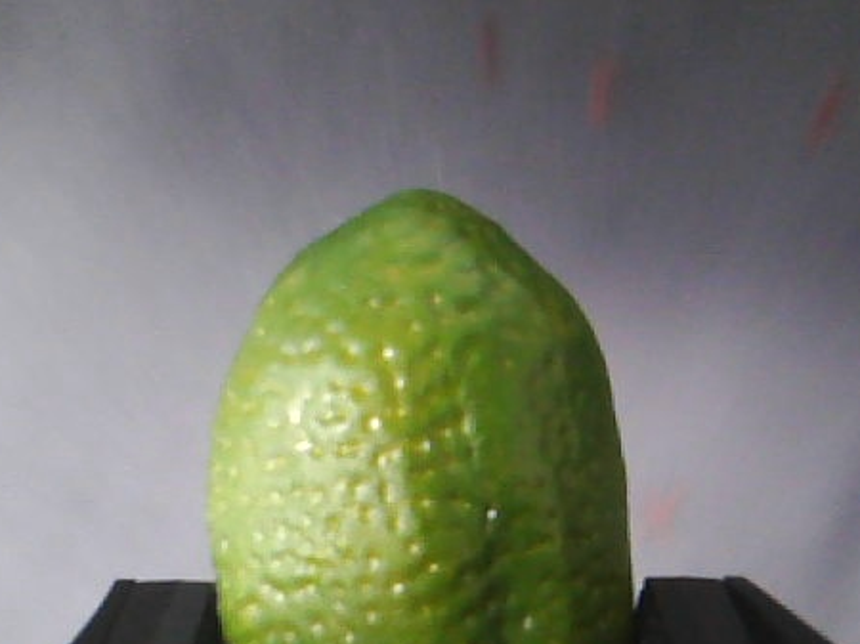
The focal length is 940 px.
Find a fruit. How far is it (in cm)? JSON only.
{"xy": [419, 530], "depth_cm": 10.0}
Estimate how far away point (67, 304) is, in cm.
45.1
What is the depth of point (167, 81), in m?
0.451
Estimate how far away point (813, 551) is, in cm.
30.2
